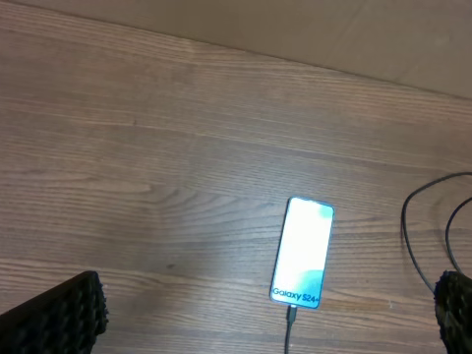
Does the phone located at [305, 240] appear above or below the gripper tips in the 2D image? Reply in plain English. In the 2D image, the phone located at [305, 240] is above the gripper tips.
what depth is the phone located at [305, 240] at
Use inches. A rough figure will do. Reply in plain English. Estimated at 19 in.
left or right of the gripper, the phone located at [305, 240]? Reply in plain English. Right, I think.
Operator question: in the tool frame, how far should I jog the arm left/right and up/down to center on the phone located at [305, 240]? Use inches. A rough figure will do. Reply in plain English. Move the gripper 3 in to the right and 9 in down.
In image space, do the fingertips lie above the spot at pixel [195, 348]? Yes.
